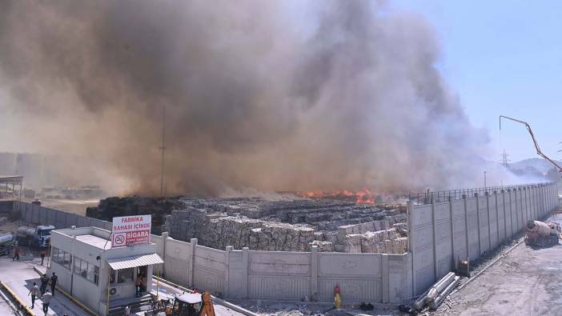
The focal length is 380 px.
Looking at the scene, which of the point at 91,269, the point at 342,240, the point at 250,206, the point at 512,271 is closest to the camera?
the point at 91,269

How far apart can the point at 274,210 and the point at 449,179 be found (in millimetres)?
44580

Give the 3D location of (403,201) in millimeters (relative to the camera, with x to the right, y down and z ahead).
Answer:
(14740, 5219, 45781)

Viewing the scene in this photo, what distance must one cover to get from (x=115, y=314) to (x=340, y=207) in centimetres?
2045

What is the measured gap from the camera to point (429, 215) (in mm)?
17984

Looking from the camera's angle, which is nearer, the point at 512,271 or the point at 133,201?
the point at 512,271

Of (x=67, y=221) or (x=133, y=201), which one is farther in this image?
(x=133, y=201)

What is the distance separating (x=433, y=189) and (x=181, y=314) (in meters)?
54.2

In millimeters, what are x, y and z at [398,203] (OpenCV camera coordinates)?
(12701, 4942, 41062)

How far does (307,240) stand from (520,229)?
28.6 meters

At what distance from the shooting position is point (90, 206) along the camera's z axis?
6075 cm

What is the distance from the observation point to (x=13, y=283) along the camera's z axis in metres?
17.7

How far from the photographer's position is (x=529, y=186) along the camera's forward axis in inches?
1809

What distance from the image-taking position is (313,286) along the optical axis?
15.1m

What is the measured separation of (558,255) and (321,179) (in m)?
34.4

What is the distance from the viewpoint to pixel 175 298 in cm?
1151

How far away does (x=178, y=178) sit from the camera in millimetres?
55750

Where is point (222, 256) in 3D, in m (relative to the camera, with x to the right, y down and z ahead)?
(-2.43, 4.06, 15.64)

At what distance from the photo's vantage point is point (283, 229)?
1966 centimetres

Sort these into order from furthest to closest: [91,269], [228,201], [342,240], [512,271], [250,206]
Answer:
[228,201], [250,206], [512,271], [342,240], [91,269]

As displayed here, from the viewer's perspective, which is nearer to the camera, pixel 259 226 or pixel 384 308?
pixel 384 308

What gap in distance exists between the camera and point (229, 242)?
69.9 feet

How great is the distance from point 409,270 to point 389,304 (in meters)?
1.70
